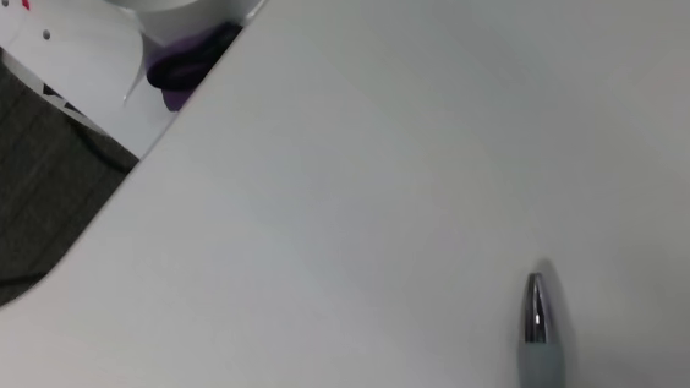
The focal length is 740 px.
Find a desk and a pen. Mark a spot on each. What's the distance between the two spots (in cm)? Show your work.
Desk: pixel (436, 78), depth ≈ 19.6 cm
Pen: pixel (537, 349), depth ≈ 17.6 cm
Gap across the image ≈ 7.0 cm
Depth gap = 19.6 - 17.6 = 2.0 cm
Distance = sqrt(gap across the image^2 + depth gap^2) = sqrt(7.0^2 + 2.0^2) = 7.3 cm
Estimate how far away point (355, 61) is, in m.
0.20
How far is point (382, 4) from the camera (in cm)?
20.0
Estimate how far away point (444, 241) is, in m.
0.19
